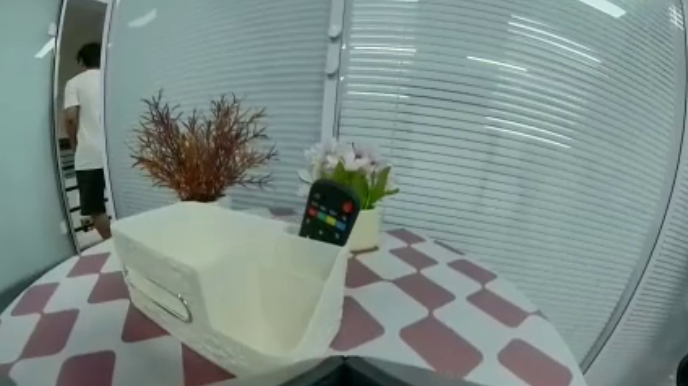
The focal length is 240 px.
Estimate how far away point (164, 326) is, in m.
0.21
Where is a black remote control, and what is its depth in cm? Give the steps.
Pixel: (328, 210)
Endpoints: (305, 205), (355, 218)
Size in pixels = sqrt((355 - 305)**2 + (218 - 205)**2) = 52 px
True size ~ 4.7 cm
Distance from the camera = focal length * true size / size in pixels = 240 * 4.7 / 52 = 21.7 cm
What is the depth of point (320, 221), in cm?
21.4
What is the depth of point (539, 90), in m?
0.50
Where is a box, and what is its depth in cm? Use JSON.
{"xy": [236, 283], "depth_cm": 18.8}
